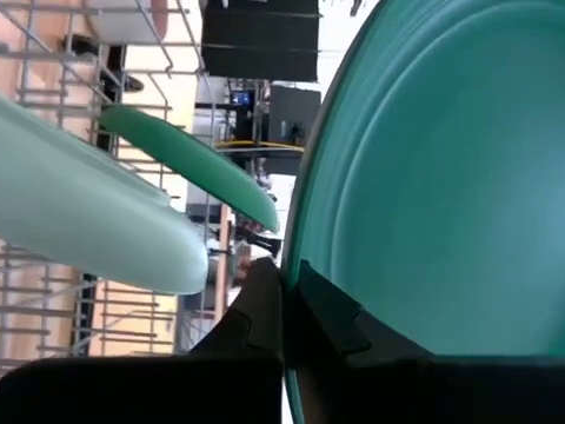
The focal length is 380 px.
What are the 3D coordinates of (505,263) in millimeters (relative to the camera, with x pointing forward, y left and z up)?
(160, -89, -21)

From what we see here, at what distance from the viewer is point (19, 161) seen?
0.370 feet

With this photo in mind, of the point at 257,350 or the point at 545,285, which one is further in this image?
the point at 545,285

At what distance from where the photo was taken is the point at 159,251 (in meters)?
0.139

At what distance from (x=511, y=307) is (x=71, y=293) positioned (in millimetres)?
480

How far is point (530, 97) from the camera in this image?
0.151 m

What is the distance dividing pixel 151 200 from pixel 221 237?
7.800ft

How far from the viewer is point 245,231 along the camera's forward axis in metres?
2.887

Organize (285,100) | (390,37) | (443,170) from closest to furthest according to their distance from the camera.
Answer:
(390,37) → (443,170) → (285,100)

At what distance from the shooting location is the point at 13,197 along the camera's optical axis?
107 mm

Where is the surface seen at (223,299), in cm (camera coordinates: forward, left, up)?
(243.5, 38.6, -56.4)

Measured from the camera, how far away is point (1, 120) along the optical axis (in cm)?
12.0

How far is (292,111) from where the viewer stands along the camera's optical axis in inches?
114.32

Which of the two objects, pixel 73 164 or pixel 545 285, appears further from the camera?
pixel 545 285

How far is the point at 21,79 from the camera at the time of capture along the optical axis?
0.350 meters

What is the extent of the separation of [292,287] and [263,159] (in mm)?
2662

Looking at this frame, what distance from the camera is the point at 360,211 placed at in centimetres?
13.4

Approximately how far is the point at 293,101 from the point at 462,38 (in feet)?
9.562

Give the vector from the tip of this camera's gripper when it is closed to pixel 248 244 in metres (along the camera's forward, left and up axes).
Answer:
(2.824, 0.265, -0.230)

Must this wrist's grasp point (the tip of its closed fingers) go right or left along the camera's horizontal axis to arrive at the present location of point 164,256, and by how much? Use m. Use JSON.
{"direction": "left", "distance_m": 0.046}

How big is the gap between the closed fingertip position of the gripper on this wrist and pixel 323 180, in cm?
3.1

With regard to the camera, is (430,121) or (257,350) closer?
(257,350)

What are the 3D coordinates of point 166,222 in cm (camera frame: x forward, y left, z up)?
(14.5, 4.5, -0.4)

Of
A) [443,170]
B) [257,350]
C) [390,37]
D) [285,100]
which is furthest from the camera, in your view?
[285,100]

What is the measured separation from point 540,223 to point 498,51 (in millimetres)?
72

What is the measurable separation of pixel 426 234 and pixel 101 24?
0.528m

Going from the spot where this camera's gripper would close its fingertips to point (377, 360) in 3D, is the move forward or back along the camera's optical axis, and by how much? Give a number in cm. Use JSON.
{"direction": "back", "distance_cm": 5.2}
